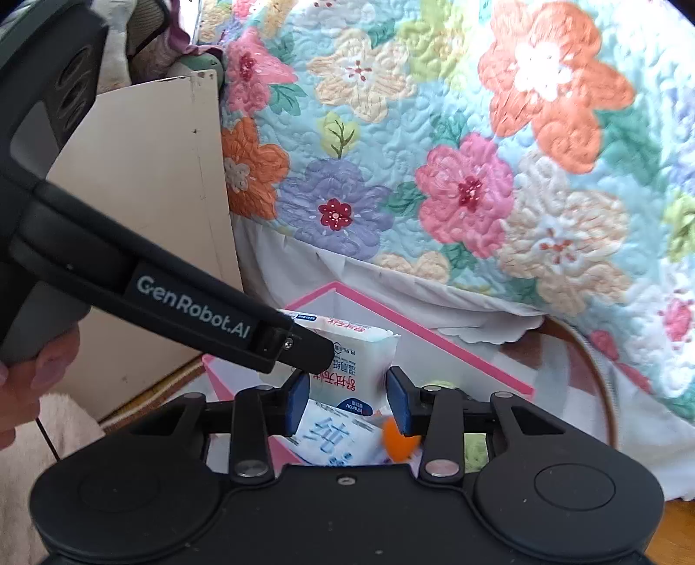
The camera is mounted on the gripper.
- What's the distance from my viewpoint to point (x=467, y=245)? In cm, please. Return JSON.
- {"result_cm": 38.6}
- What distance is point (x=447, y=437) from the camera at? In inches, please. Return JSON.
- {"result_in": 2.7}
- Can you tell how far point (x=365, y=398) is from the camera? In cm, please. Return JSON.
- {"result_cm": 13.8}
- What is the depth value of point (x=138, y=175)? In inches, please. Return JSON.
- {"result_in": 11.3}
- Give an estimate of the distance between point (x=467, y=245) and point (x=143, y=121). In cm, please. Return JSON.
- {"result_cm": 41.3}
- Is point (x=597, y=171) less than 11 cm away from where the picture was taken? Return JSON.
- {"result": false}
